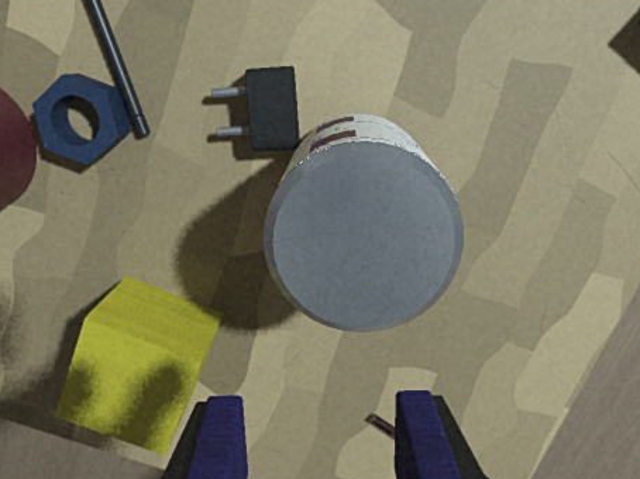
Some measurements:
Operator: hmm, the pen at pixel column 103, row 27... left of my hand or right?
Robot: left
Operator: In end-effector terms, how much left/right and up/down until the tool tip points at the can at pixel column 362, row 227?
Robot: right by 1.7 cm, then up by 1.4 cm
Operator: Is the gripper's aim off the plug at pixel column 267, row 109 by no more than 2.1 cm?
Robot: no
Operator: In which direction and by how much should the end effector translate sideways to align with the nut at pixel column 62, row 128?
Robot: left by 12.8 cm
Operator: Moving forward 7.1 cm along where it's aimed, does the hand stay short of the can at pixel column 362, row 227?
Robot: yes
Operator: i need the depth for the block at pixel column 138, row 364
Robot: roughly 30.0 cm
